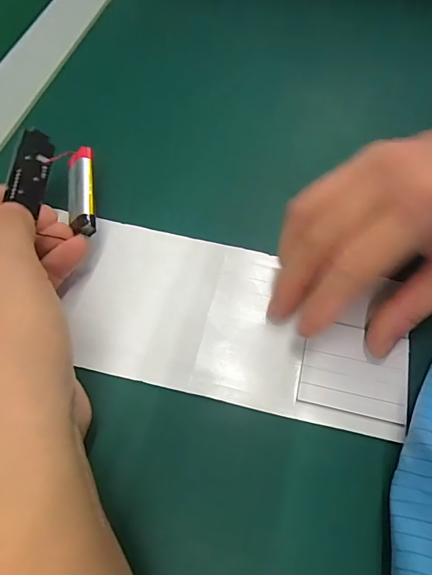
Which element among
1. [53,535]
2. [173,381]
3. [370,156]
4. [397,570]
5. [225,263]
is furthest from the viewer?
[225,263]

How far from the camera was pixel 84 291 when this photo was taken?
21.6 centimetres

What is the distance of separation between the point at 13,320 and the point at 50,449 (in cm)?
4.3

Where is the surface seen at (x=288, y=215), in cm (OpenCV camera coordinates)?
(3.4, -3.3, 19.3)

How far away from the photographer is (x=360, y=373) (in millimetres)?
196

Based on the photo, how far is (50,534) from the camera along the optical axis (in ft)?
0.412

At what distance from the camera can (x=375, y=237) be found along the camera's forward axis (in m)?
0.162

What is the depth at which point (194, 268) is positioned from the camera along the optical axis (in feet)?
0.730

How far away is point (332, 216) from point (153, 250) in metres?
0.097

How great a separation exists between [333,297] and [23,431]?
0.121 m

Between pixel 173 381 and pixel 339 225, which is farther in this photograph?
pixel 173 381

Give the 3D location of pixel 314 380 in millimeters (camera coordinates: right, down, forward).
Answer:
(46, 43, 196)

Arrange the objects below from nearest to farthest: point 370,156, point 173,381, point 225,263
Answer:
1. point 370,156
2. point 173,381
3. point 225,263

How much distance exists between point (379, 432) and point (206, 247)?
123mm

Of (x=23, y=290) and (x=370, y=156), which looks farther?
(x=370, y=156)

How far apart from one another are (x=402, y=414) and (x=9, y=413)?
0.156 meters

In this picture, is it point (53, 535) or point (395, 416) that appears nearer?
point (53, 535)

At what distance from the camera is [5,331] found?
0.143m

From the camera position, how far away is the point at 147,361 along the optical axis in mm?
200

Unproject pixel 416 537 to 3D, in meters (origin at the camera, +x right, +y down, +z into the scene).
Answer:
(0.070, 0.086, 0.147)

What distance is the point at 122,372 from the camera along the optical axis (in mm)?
198

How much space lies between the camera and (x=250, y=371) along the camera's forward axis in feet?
0.662
